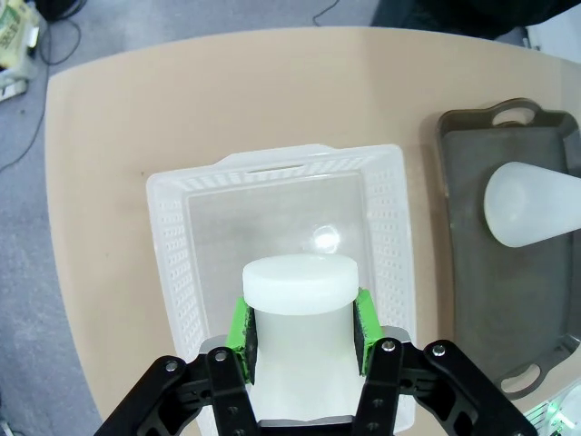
Q1. Depth-wise, the spot at (310, 306) or the spot at (24, 307): which comes first?
A1. spot at (310, 306)

Q2. Is the spot at (389, 183) set back farther from the camera than the frosted white flask seen at (299, 314)?
A2. Yes

Q3. Distance between the spot at (90, 89) and the frosted white flask seen at (299, 314) please
Answer in cm. Leave out the unit.
A3. 34.9

Q4. Which is the far one, the spot at (56, 293) or the spot at (230, 237)?
A4. spot at (56, 293)

Q5. Is it the spot at (24, 214) or the spot at (90, 89) that's farther from the camera?
A5. spot at (24, 214)

